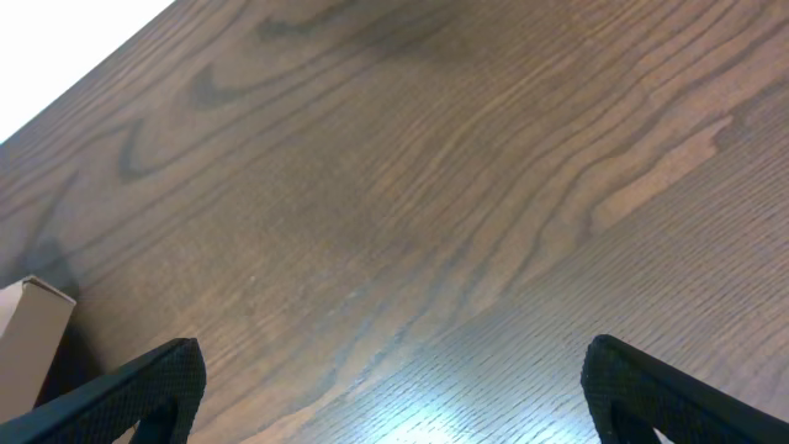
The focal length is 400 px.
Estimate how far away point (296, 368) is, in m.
0.315
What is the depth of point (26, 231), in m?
0.348
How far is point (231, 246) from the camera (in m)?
0.323
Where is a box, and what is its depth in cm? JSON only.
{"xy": [37, 307], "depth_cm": 30.1}
